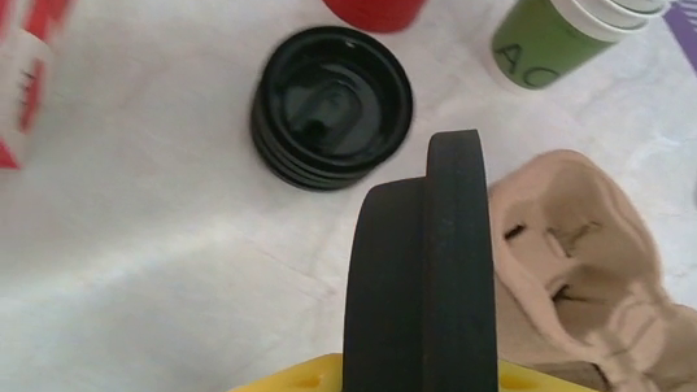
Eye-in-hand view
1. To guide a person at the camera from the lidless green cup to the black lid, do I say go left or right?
Left.
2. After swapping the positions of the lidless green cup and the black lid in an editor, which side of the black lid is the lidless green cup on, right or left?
Left.
